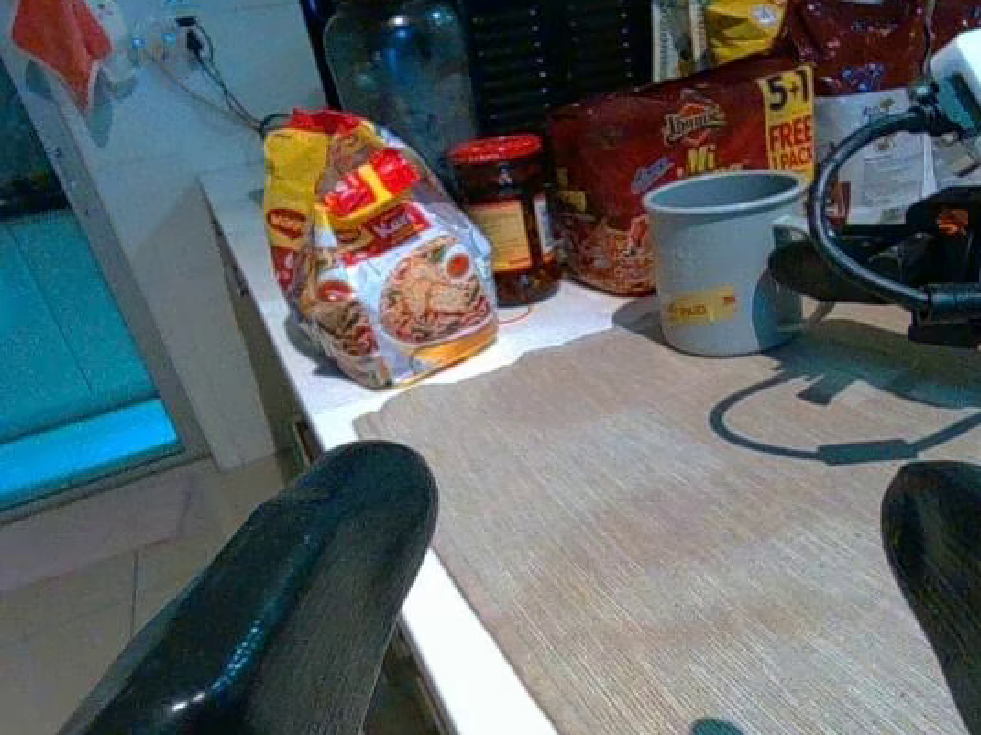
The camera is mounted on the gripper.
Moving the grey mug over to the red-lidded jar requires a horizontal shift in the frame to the left.
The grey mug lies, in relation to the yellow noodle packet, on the right side of it in the image.
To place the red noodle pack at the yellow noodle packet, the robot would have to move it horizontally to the left in the image.
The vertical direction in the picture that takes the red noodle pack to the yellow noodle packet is down.
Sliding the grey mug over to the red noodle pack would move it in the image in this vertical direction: up.
